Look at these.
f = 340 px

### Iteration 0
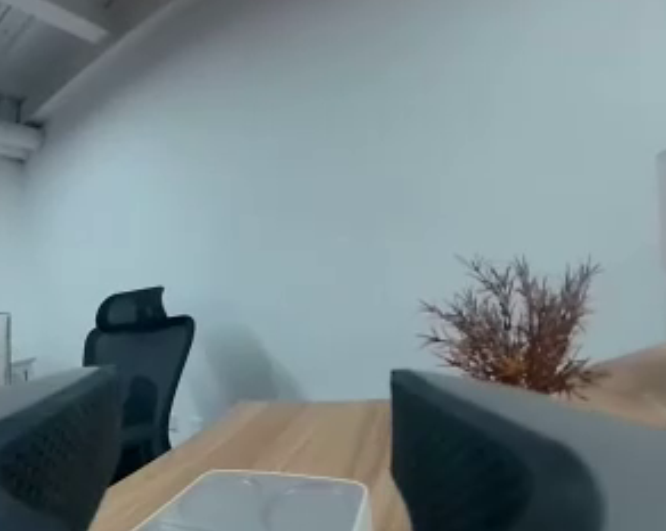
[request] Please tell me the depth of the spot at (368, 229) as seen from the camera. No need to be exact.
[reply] 124 centimetres or so.
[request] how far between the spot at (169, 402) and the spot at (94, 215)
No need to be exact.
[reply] They're about 137 centimetres apart.
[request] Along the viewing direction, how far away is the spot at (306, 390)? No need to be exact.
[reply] Around 136 centimetres.

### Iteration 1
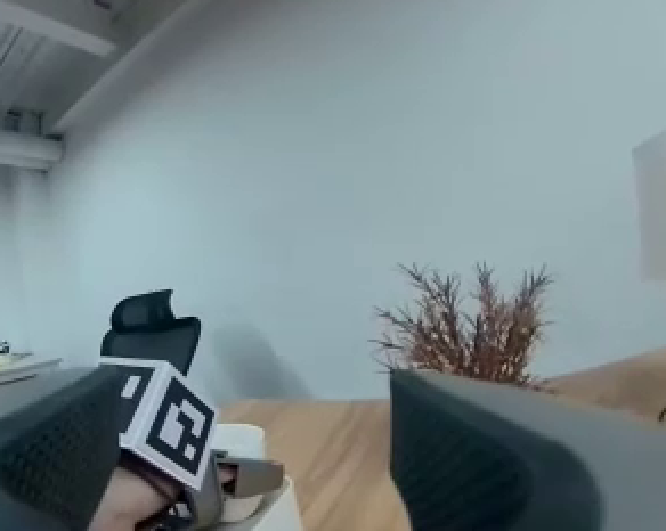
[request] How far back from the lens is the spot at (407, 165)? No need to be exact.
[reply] It's 116 centimetres away.
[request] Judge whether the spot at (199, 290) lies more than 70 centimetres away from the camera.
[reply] Yes
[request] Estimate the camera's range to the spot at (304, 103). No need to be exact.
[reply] Maybe 127 centimetres.
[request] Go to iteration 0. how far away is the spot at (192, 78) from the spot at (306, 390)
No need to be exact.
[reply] roughly 152 centimetres
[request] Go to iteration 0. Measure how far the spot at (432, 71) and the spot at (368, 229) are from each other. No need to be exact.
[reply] Somewhere around 60 centimetres.
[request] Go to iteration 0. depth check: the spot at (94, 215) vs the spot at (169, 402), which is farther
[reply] That's the spot at (94, 215).
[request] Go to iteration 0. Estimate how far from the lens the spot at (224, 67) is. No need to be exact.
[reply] The spot at (224, 67) sits about 135 centimetres away.
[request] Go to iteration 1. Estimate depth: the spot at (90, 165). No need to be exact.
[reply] Somewhere near 193 centimetres.
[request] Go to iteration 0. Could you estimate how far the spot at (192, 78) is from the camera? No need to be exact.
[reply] I'd estimate 141 centimetres.
